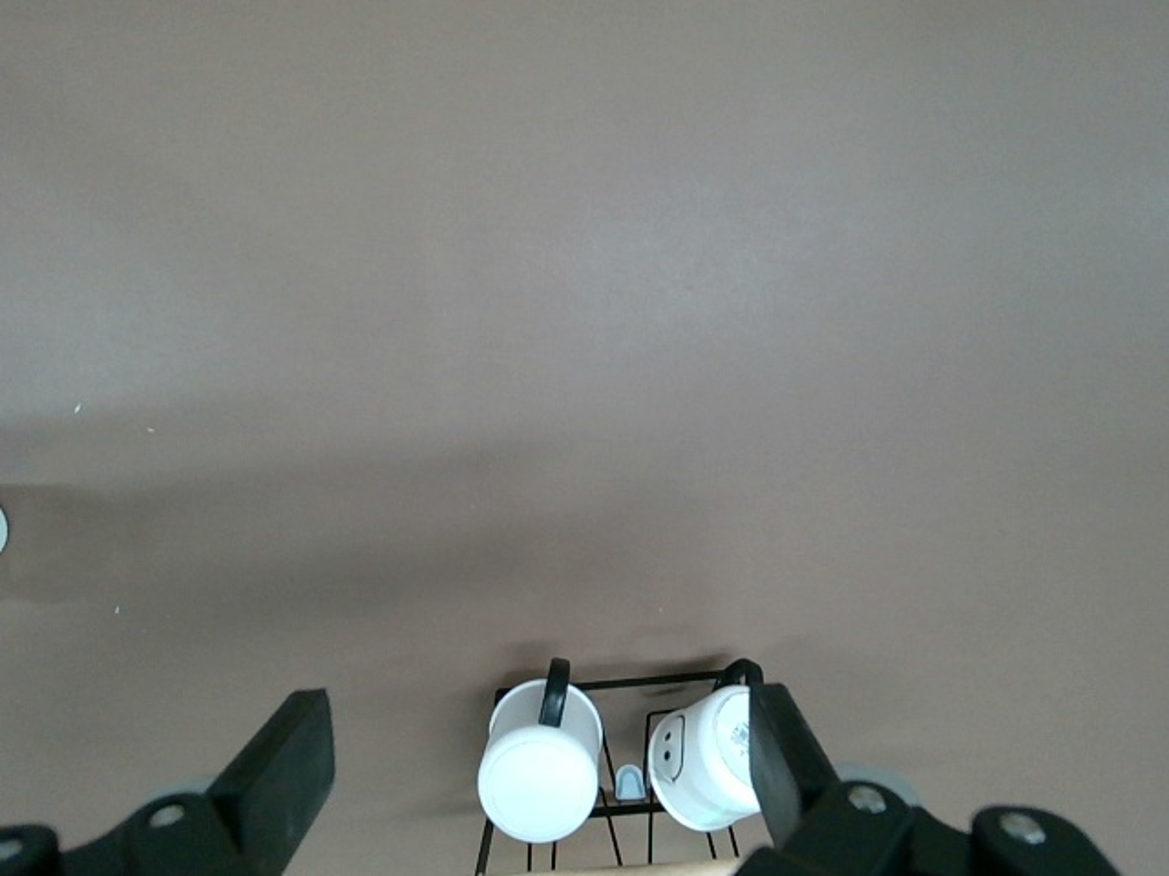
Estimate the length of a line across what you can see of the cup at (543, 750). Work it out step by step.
Physical size ≈ 8.0 cm
Opposite edges: (486, 746), (597, 755)
Size in the image = √((597 − 486)² + (755 − 746)²) = 111 px
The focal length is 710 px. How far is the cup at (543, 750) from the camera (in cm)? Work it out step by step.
Depth = focal length × physical size ÷ size in the image = 710 × 8.0 ÷ 111 = 51.2 cm
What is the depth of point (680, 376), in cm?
61.2
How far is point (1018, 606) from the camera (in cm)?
63.5
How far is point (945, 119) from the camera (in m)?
0.580
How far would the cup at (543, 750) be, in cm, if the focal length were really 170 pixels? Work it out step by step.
Depth = focal length × physical size ÷ size in the image = 170 × 8.0 ÷ 111 = 12.3 cm
